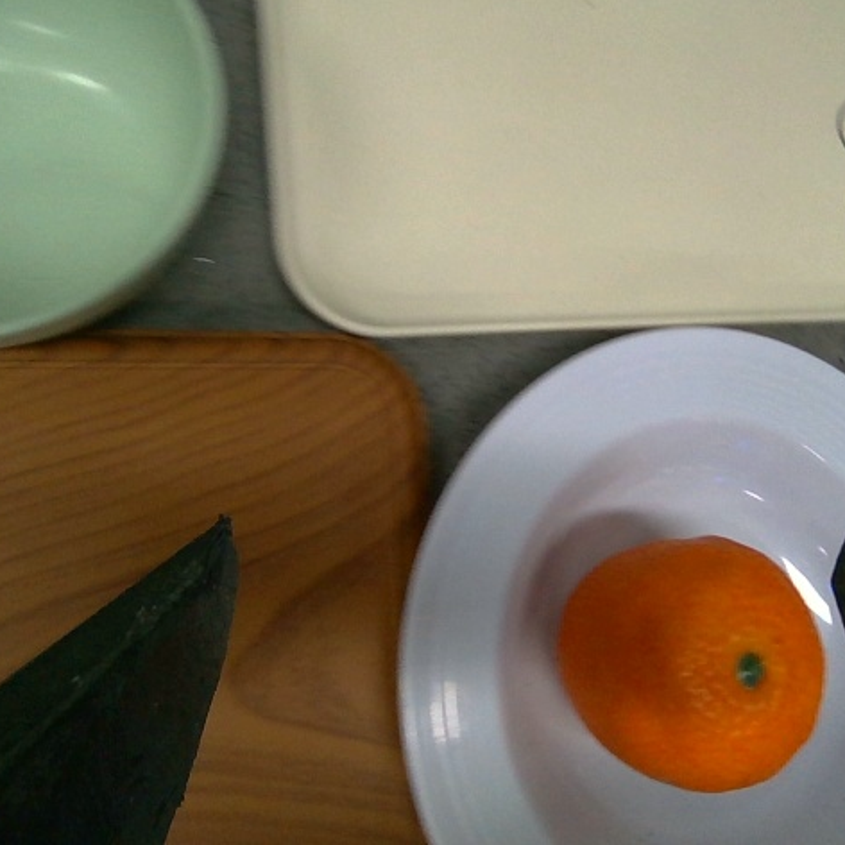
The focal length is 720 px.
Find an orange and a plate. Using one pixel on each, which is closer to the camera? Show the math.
Orange: at (690, 659), depth ≈ 18.0 cm
Plate: at (473, 613), depth ≈ 21.0 cm
Depths: 18.0 < 21.0
Closer: orange
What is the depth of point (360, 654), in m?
0.214
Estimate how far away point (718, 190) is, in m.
0.302
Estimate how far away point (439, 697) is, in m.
0.201
